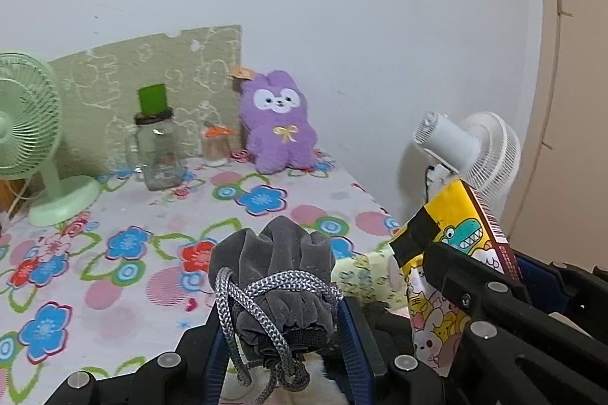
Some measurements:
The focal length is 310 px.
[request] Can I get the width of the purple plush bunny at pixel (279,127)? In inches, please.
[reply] About 4.6 in, judging by the image.
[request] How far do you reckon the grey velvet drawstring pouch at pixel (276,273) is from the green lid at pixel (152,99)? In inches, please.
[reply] Best guess: 18.9 in.
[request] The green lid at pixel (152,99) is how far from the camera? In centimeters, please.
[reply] 46.6 cm from the camera.
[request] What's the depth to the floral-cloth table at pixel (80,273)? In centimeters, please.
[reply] 35.8 cm from the camera.
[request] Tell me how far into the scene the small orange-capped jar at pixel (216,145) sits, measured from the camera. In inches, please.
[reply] Roughly 23.3 in from the viewpoint.
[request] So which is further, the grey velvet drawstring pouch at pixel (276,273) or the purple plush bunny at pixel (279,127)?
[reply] The purple plush bunny lies farther out.
